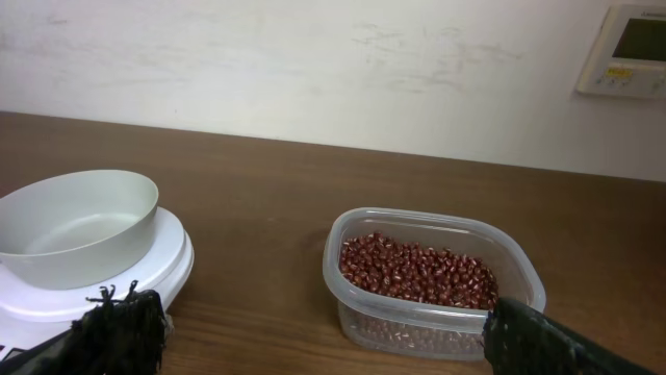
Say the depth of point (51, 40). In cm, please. 58.6 cm.
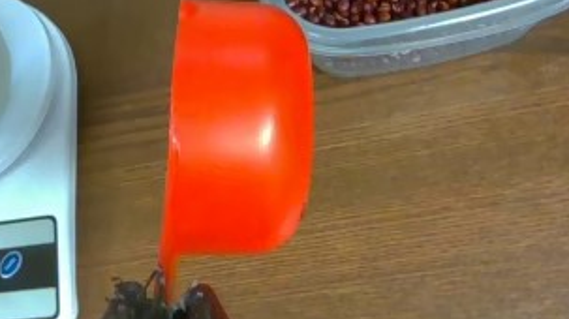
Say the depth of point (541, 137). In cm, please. 34.1 cm.
